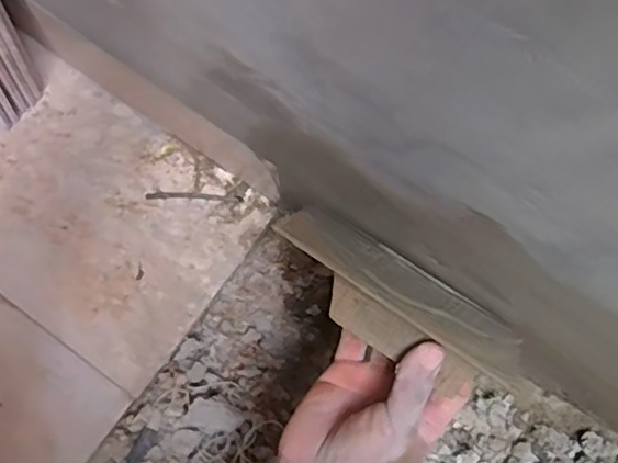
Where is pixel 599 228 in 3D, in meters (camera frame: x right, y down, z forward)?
(0.119, -0.001, 0.257)

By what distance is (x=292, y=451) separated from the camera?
0.371 m

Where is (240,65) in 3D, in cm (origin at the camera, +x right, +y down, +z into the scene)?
(-3.8, -9.3, 34.9)

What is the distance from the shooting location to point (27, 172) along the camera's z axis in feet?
1.852

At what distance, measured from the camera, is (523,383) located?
0.552 meters

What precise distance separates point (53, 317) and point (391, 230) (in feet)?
1.005

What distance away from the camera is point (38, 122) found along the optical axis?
1.886 feet

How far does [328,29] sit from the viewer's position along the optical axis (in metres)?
0.255

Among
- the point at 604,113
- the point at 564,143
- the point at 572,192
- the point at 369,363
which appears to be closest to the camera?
the point at 604,113

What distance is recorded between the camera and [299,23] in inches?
10.41

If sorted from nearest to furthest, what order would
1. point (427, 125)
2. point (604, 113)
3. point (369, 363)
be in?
point (604, 113) < point (427, 125) < point (369, 363)

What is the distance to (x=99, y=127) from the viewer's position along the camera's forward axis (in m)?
0.575

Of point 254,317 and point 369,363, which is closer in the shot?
point 369,363

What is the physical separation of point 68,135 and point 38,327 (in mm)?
174

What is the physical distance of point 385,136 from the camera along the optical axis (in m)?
0.306

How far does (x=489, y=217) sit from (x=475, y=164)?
0.151 ft

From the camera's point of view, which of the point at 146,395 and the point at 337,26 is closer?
the point at 337,26

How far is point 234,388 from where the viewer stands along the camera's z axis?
0.529m

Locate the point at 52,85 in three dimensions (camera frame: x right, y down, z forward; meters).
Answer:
(-0.240, -0.137, 0.585)

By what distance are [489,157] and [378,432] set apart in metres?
0.174

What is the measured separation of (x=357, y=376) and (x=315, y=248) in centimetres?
9.4

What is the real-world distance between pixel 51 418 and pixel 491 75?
45.5cm

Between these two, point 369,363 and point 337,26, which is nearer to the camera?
point 337,26
